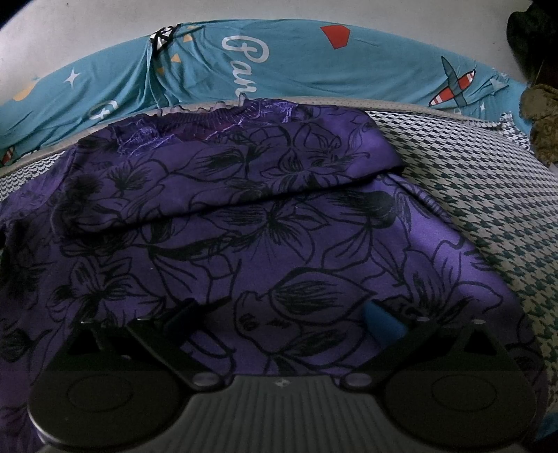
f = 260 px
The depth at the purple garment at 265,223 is 8.0 inches.
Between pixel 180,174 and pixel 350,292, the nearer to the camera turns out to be pixel 350,292.
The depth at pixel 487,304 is 5.4 inches.
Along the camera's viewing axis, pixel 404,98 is 17.2 inches out.
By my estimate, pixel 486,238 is 7.8 inches from the camera.
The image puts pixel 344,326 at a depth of 5.6 inches.
